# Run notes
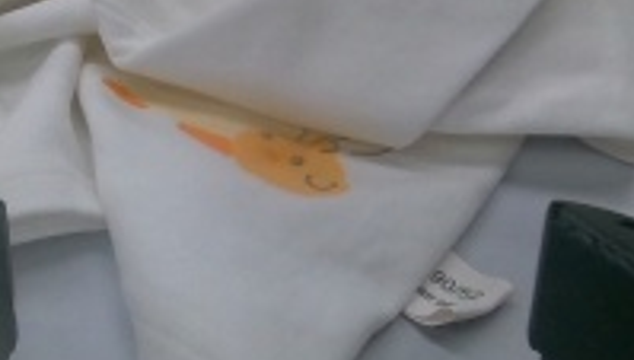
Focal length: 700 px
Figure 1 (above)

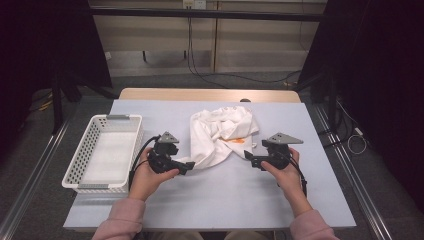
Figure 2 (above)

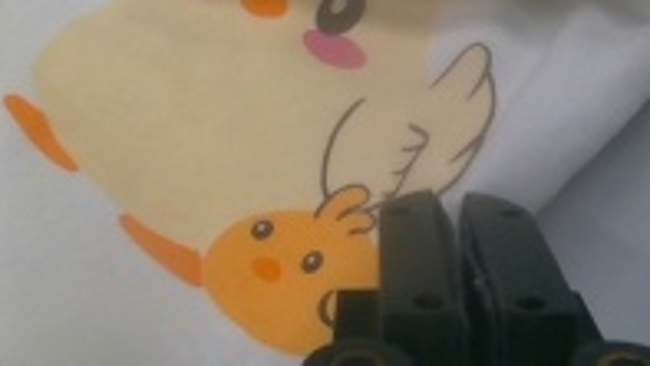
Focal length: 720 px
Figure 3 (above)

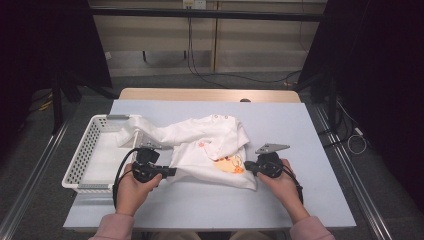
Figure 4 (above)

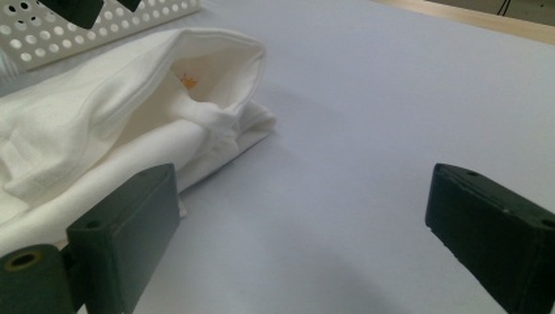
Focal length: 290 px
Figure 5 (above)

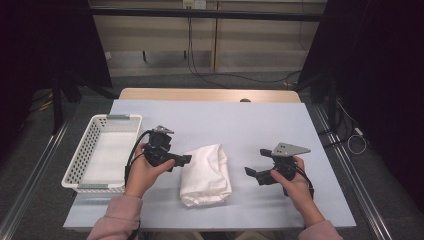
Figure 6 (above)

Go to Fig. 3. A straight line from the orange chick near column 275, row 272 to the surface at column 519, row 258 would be 36 mm long.
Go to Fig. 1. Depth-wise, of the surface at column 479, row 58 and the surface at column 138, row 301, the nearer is the surface at column 138, row 301.
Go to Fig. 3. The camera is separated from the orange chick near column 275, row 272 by 102 mm.
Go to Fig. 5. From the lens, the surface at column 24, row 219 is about 120 mm away.
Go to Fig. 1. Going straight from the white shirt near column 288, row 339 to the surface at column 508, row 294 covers 51 mm.
